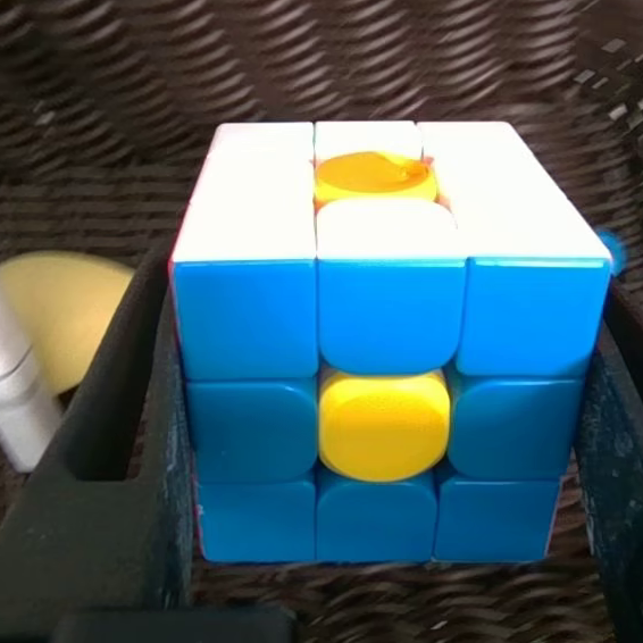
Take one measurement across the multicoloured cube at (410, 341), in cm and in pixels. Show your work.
Actual size: about 6.1 cm
Opposite edges: (180, 341), (594, 341)
Apparent size = 594 - 180 = 414 px
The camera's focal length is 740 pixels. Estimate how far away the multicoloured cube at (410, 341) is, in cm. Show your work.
Distance from the camera = focal length * actual size / apparent size = 740 * 6.1 / 414 = 10.9 cm
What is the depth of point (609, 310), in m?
0.117
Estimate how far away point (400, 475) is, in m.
0.118
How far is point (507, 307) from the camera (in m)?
0.104
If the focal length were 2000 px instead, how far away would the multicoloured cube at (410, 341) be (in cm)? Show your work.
Distance from the camera = focal length * actual size / apparent size = 2000 * 6.1 / 414 = 29.5 cm
